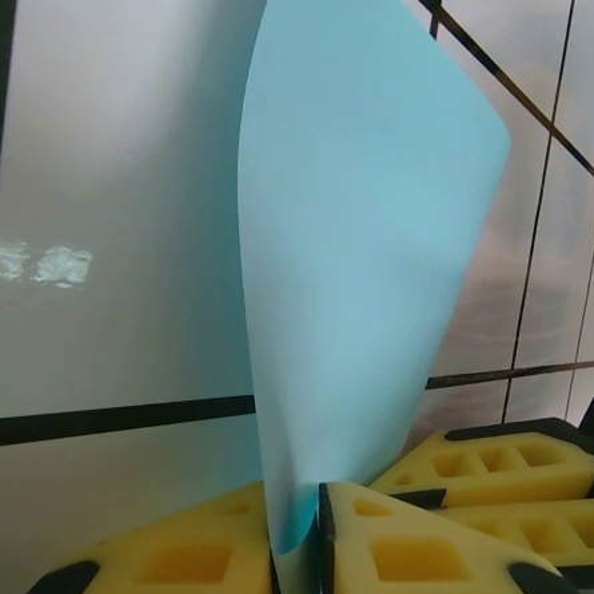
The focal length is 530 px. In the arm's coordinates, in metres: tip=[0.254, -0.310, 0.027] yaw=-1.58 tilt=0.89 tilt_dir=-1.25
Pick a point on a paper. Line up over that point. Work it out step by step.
Paper: at (374, 148)
Spot straight below the gripper: (233, 471)
Gap right in the image ≈ 0.041 m
Gap up in the image ≈ 0.065 m
Image right, in the arm's axes = (cos(yaw), sin(yaw)) = (cos(-1.58), sin(-1.58)) = (-0.009, -1.000)
Image up, in the arm's axes = (-sin(yaw), cos(yaw)) = (1.000, -0.009)
Move = gap right · image right + gap up · image up = 0.041 · (-0.009, -1.000) + 0.065 · (1.000, -0.009) = (0.065, -0.042) m
Goal = tip + move = (0.254, -0.310) + (0.065, -0.042) = (0.319, -0.352) m
Length of the move = √(0.065² + (-0.042)²) = 0.077 m
Lined up already (within 0.02 m)? 0.077 ≥ 0.02, so no
